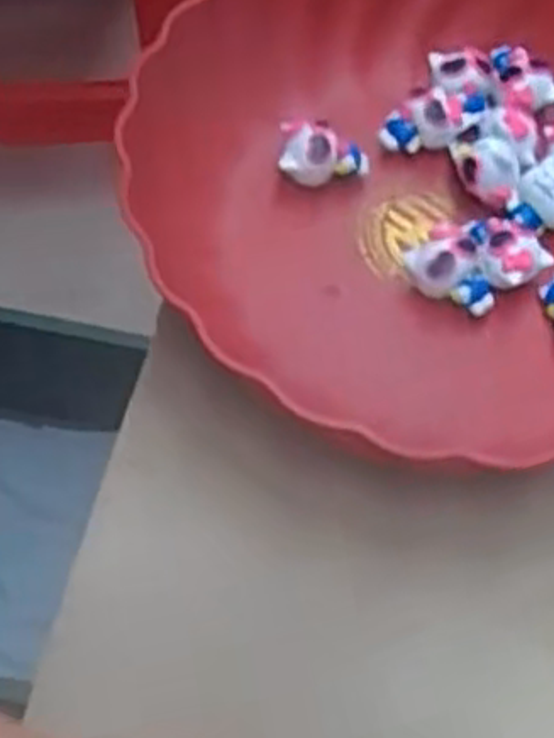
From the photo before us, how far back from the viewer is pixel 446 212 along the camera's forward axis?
0.44 meters

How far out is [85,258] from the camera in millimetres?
1345

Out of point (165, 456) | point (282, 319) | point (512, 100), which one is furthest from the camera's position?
point (512, 100)

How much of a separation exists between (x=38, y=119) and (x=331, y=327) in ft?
3.11

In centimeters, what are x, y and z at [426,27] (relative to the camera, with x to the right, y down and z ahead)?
(6.5, -14.6, 46.3)

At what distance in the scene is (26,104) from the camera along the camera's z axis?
1.25 m

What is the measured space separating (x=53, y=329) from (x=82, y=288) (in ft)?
0.90

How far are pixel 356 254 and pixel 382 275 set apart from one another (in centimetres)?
1.3

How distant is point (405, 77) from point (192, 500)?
21.7 cm

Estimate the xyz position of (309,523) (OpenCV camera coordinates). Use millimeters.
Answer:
(11, 53, 363)

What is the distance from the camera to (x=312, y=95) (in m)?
0.45

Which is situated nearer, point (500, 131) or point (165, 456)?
point (165, 456)

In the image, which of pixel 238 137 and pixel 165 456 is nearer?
pixel 165 456

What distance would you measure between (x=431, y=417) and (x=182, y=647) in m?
0.12

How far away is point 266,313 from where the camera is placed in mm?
393

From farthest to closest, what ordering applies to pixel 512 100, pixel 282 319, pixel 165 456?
1. pixel 512 100
2. pixel 282 319
3. pixel 165 456

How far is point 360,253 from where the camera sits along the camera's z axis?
0.42 metres

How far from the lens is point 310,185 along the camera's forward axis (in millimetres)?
429

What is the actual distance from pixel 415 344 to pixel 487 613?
105mm

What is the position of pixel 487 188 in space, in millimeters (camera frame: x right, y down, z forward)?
(83, -71, 421)

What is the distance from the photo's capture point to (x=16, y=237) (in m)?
1.35

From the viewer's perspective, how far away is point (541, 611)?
34.7 cm
